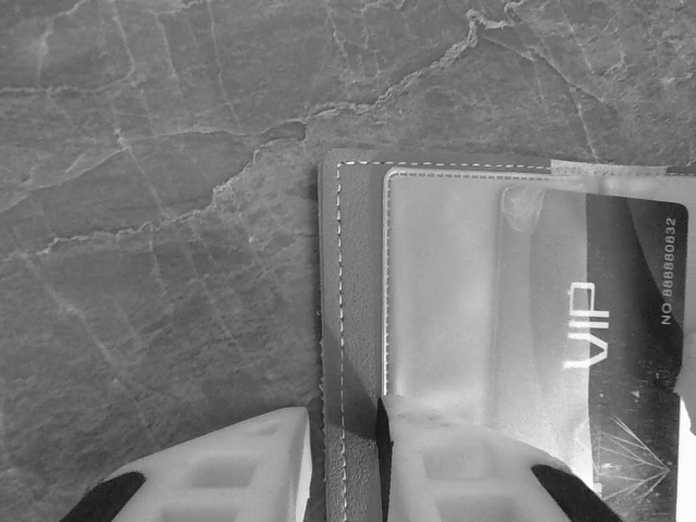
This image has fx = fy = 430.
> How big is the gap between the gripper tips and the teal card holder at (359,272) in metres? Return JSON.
{"value_m": 0.033}
